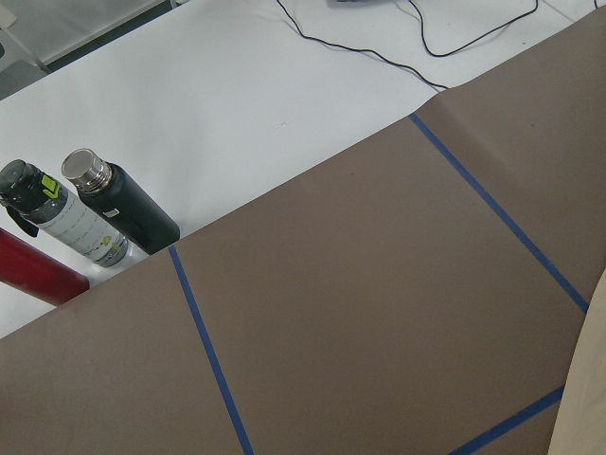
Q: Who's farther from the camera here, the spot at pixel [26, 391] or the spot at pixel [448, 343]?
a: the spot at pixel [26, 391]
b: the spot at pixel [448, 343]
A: a
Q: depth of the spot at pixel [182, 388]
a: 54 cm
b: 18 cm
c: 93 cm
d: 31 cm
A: a
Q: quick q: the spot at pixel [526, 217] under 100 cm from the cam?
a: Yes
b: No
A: a
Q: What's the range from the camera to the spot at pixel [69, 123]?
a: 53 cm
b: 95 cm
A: b
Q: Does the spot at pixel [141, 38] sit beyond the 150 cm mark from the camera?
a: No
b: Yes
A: a
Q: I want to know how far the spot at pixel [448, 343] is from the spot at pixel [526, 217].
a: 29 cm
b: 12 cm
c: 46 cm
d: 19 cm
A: d
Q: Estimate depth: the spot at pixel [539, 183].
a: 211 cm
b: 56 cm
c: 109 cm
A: b
